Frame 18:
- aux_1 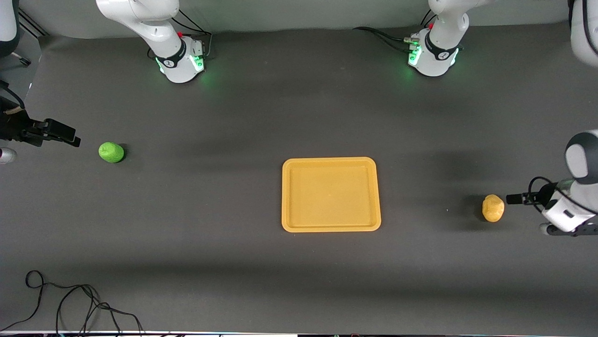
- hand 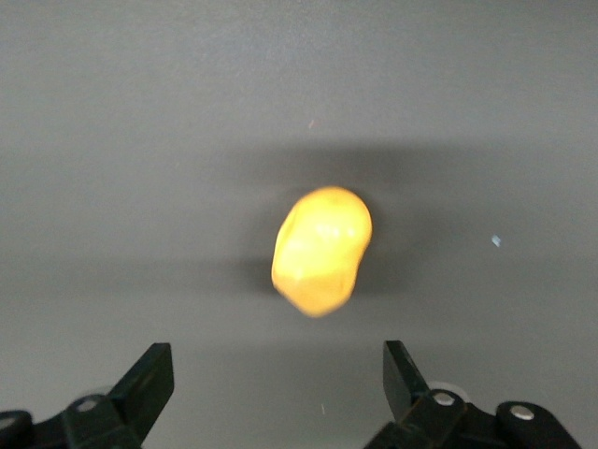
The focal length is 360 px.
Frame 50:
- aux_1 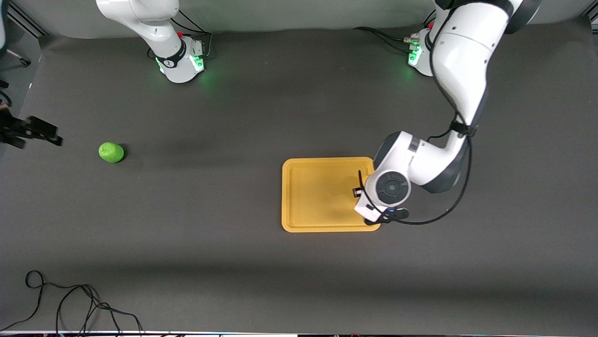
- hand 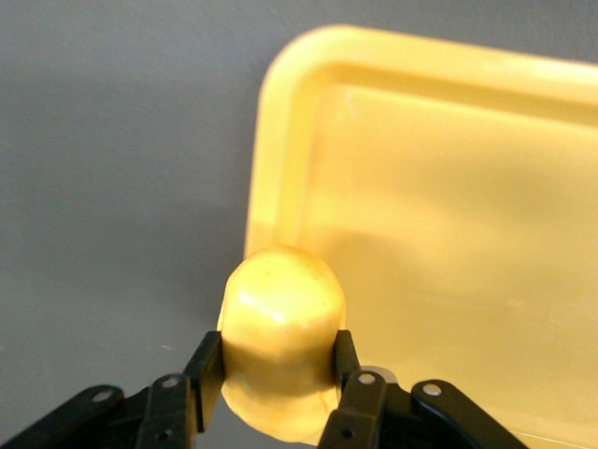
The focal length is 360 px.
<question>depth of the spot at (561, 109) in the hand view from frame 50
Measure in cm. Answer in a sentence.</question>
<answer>The spot at (561, 109) in the hand view from frame 50 sits 17.1 cm from the camera.</answer>
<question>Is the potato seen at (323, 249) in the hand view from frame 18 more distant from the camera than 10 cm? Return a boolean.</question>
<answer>True</answer>
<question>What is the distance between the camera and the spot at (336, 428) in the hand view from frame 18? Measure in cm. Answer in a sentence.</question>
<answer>The spot at (336, 428) in the hand view from frame 18 has a depth from the camera of 34.1 cm.</answer>
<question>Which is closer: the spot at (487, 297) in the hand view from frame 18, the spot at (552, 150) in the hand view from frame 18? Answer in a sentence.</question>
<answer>In the depth comparison of the spot at (487, 297) in the hand view from frame 18 and the spot at (552, 150) in the hand view from frame 18, the closer one is the spot at (552, 150) in the hand view from frame 18.</answer>
